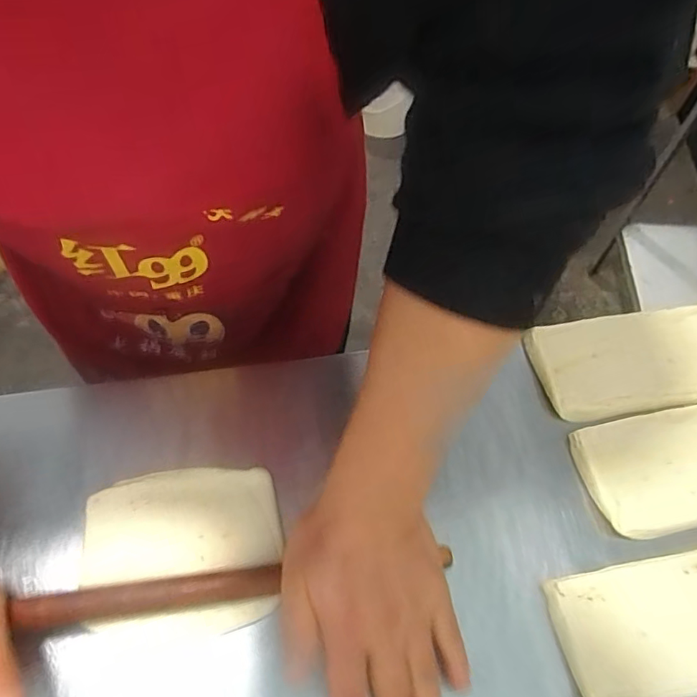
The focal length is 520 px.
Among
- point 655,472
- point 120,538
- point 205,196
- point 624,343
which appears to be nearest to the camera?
point 205,196

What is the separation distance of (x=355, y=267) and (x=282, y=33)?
1.521 ft

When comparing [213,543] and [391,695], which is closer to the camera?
[391,695]

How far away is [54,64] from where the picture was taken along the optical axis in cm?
20.3

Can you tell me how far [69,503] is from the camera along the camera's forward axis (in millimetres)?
371

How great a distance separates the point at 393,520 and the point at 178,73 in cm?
24.6

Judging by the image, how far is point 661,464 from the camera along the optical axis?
1.367ft

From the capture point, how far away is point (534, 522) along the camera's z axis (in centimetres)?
39.0

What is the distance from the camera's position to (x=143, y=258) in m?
0.369

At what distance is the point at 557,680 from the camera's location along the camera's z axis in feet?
1.076

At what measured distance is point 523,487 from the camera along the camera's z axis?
0.404m

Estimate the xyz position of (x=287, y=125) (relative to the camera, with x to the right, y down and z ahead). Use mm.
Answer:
(-31, -106, 280)

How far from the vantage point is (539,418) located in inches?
17.21

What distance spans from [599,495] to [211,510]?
0.291 metres

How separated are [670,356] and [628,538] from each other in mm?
170

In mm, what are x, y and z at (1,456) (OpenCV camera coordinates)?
(-279, 88, 397)

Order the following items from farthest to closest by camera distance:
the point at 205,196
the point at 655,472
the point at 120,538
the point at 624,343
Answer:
the point at 624,343 > the point at 655,472 > the point at 120,538 > the point at 205,196

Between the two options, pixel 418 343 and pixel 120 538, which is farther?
pixel 120 538

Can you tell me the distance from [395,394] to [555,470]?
19.4 centimetres

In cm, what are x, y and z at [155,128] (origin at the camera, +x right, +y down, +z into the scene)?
(-8.7, -9.5, 25.0)

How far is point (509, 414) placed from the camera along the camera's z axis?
1.418 feet

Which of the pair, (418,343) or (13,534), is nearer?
(418,343)

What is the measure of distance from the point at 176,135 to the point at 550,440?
34.3 cm
